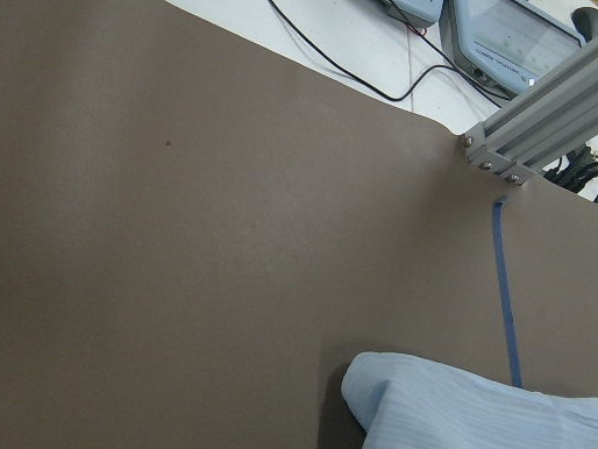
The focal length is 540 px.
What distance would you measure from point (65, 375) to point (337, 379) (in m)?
0.15

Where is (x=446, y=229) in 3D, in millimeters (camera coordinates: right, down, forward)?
(115, 4, 422)

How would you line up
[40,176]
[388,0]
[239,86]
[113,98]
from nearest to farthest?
[40,176], [113,98], [239,86], [388,0]

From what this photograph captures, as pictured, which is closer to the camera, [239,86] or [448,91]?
[239,86]

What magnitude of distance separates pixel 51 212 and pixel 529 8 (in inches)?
33.69

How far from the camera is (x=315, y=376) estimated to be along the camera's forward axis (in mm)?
312

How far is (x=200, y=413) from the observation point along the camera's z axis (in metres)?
0.27

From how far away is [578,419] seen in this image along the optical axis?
0.39m

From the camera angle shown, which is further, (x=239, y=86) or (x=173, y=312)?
(x=239, y=86)

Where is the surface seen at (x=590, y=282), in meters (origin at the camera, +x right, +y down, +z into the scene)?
(0.265, 0.052, 0.490)

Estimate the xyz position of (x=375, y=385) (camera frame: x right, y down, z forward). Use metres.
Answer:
(0.042, 0.089, 0.301)

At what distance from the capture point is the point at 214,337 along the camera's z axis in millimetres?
291

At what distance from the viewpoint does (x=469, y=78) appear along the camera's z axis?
739 millimetres

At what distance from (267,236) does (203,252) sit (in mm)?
45

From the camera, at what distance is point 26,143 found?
0.29 m

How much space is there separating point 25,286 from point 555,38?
0.90 m

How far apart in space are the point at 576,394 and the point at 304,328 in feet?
0.79

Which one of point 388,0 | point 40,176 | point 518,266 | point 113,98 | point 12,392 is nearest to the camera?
point 12,392

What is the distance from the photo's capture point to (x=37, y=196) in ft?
0.91

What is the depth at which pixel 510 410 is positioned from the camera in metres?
0.37

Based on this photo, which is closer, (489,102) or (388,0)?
(388,0)

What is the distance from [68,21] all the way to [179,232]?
0.495ft

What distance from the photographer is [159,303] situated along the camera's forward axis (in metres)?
0.28
